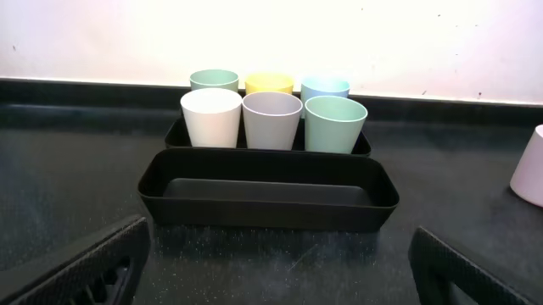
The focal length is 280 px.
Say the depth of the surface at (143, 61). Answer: About 46.1 centimeters
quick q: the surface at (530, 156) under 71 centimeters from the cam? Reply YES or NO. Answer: YES
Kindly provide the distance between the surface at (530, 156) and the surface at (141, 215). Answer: About 46.0 centimeters
